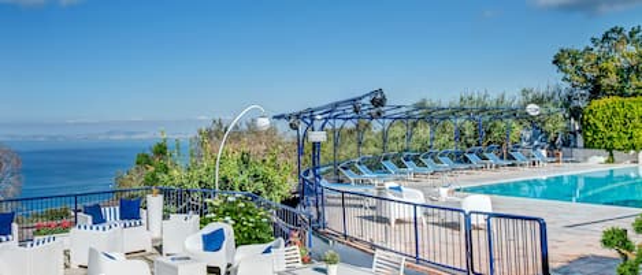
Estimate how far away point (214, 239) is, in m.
7.289
